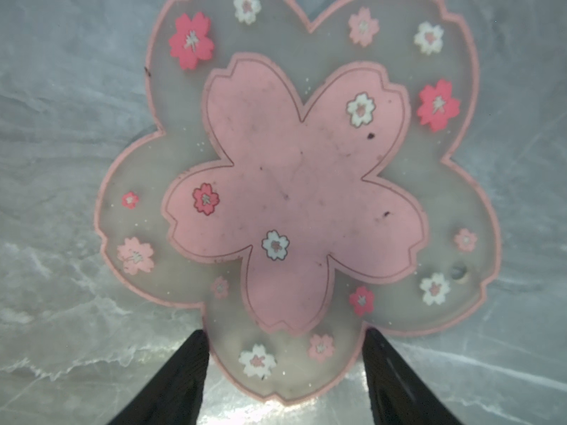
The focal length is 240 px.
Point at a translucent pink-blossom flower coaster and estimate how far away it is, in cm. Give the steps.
Pixel: (293, 213)
Edge pixels: (97, 201), (488, 201)
Apparent size = 488 - 97 = 391 px
Real size ≈ 15.2 cm
Distance = focal length × real size / apparent size = 240 × 15.2 / 391 = 9.3 cm
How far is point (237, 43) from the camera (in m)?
0.088
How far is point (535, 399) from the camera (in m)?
0.096
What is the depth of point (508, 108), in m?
0.087
